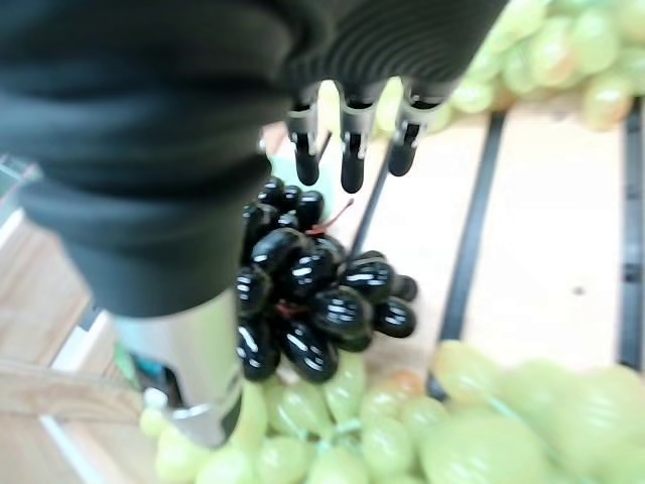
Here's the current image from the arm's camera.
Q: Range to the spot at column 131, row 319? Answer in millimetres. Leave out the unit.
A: 62
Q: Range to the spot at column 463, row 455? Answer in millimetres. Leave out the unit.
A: 103
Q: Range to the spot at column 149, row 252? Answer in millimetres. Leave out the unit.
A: 54
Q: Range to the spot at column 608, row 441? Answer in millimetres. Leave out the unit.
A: 96
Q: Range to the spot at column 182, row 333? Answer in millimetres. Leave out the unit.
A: 66
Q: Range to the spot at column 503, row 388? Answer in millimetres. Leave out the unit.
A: 127
